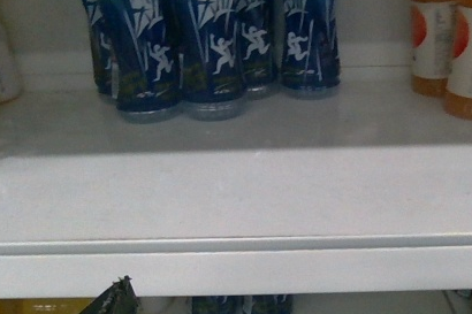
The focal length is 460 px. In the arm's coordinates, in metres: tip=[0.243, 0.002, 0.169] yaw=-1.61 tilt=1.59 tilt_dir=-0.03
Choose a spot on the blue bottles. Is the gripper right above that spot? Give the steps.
Blue bottles: at (207, 18)
Going straight down, the gripper lands: below the picture
Gap right in the picture ≈ -0.074 m
Gap up in the picture ≈ 0.368 m
Picture right, in the arm's axes = (cos(yaw), sin(yaw)) = (cos(-1.61), sin(-1.61)) = (-0.039, -0.999)
Picture up, in the arm's axes = (-sin(yaw), cos(yaw)) = (0.999, -0.039)
Move = gap right × picture right + gap up × picture up = -0.074 × (-0.039, -0.999) + 0.368 × (0.999, -0.039) = (0.371, 0.060) m
New position = tip + move = (0.243, 0.002) + (0.371, 0.060) = (0.614, 0.062) m
Length of the move = √(0.371² + 0.060²) = 0.376 m
Lined up (within 0.02 m)? 0.376 ≥ 0.02, so no
